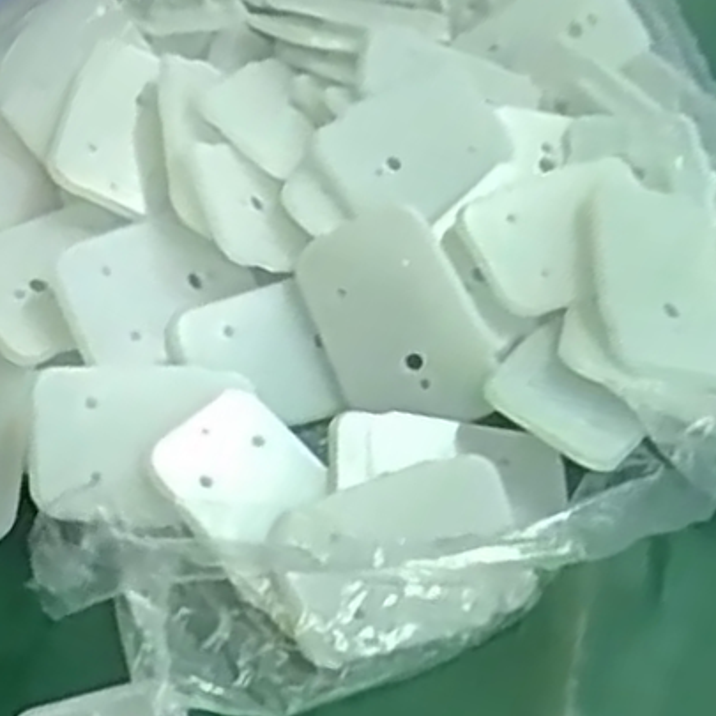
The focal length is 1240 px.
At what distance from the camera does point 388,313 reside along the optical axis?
0.367 m

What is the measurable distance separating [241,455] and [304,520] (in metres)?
0.031

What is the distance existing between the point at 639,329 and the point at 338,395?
88mm

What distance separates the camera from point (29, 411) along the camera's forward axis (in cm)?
33.0

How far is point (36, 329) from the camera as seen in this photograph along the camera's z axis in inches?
13.63

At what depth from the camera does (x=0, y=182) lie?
1.221 ft

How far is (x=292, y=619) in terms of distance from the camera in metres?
0.311

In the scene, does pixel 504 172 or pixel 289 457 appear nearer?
pixel 289 457

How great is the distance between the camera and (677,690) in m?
0.326

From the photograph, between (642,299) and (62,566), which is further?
(642,299)

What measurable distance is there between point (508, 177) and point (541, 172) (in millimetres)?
11

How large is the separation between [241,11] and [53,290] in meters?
0.147

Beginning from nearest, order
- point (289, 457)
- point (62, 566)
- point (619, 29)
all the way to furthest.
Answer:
point (62, 566) → point (289, 457) → point (619, 29)

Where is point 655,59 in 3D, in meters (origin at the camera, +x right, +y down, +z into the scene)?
(0.100, -0.101, 0.444)

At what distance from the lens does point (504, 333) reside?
37.0 centimetres

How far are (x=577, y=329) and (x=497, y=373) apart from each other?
0.099 ft

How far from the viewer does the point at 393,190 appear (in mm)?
387

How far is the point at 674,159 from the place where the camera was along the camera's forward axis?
40.3 centimetres

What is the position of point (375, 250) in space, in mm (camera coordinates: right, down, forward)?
(5, -32, 371)

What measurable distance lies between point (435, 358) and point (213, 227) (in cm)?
7.6

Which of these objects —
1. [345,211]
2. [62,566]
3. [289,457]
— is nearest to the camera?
[62,566]

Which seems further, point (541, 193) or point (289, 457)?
point (541, 193)

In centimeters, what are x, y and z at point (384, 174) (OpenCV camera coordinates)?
(0.8, -5.6, 38.6)
